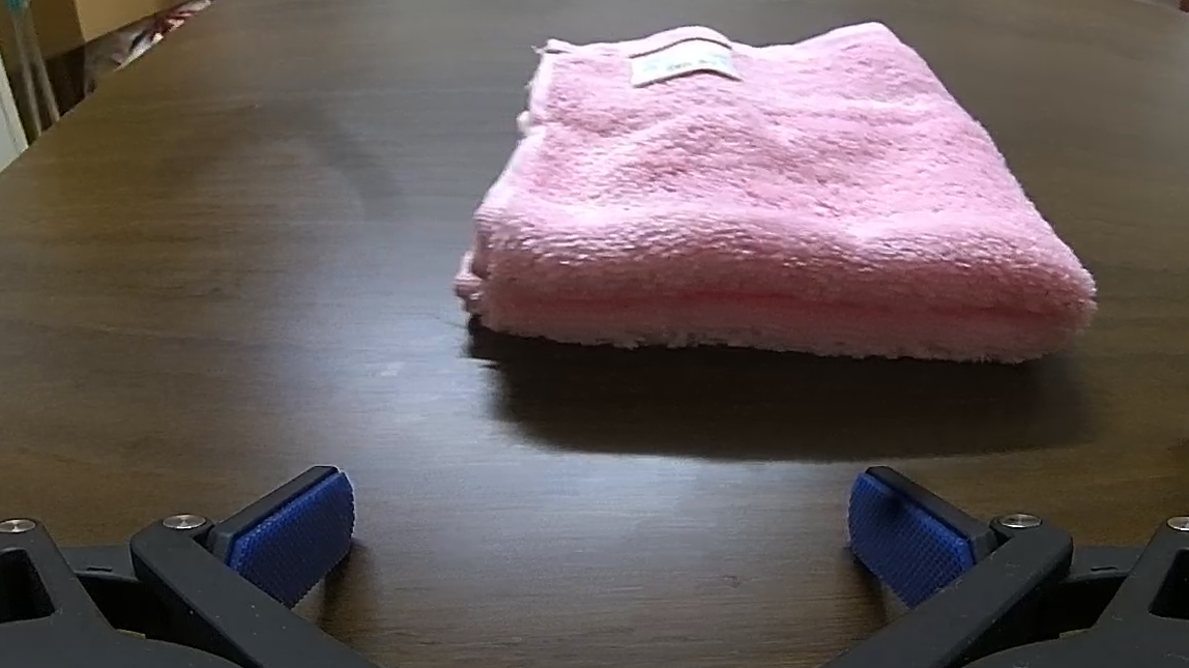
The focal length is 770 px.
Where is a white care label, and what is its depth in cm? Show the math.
Pixel: (698, 54)
Edge pixels: (631, 65), (732, 57)
Apparent span = sqrt((732 - 631)**2 + (65 - 57)**2) = 101 px
True span ~ 3.9 cm
Depth = focal length * true span / apparent span = 770 * 3.9 / 101 = 29.7 cm
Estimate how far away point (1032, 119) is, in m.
0.327
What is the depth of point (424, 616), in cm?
13.8
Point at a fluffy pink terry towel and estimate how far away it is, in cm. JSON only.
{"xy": [750, 245], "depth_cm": 17.7}
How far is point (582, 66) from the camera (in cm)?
28.5
